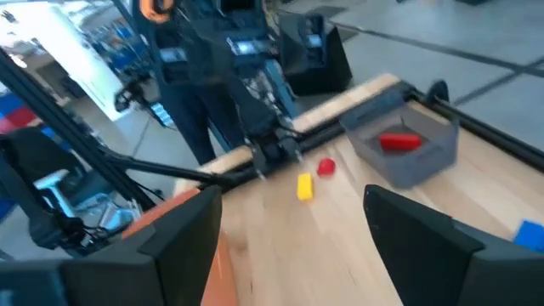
Estimate how far the blue block @ 529,237 sits to the left or right of the gripper tips.
Options: right 0.287 meters | left 0.287 meters
right 0.287 meters
Would the hand remain short of the blue block @ 529,237 following a 0.4 meters forward move along its axis?
Options: Yes | No
No
gripper cam: up or down to line up with the blue block @ 529,237?
Options: down | up
down
